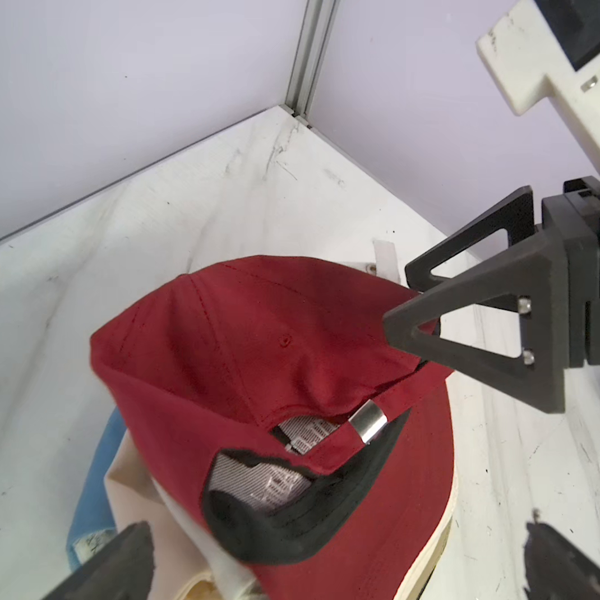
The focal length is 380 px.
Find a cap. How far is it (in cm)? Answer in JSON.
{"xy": [290, 428], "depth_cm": 24.0}
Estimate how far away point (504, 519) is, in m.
0.359
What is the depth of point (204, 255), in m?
0.383
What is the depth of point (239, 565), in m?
0.148
